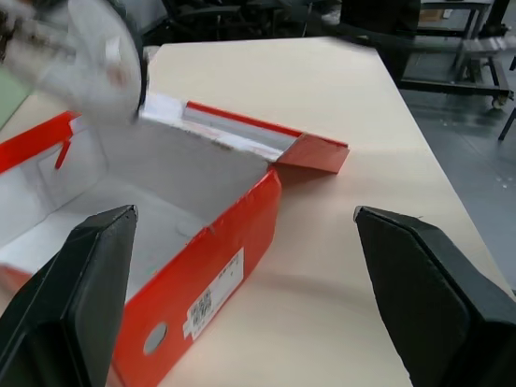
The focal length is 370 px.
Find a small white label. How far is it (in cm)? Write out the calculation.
Pixel: (214, 294)
Opposite edges: (183, 335), (243, 258)
Span in pixels = √((243 - 183)² + (335 - 258)²) = 98 px
Physical span ≈ 6.5 cm
Distance = focal length · physical span / span in pixels = 370 · 6.5 / 98 = 24.5 cm
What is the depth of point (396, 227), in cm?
8.1
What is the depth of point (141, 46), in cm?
21.7
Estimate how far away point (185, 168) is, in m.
0.295
